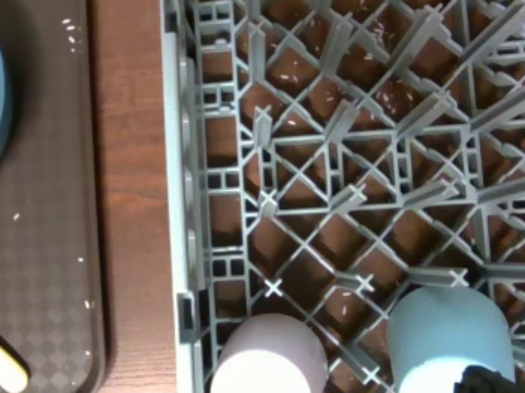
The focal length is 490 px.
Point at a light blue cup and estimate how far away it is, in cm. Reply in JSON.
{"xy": [446, 320], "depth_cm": 28.2}
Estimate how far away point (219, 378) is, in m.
0.280
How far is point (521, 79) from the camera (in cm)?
35.1
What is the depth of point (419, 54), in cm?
36.9
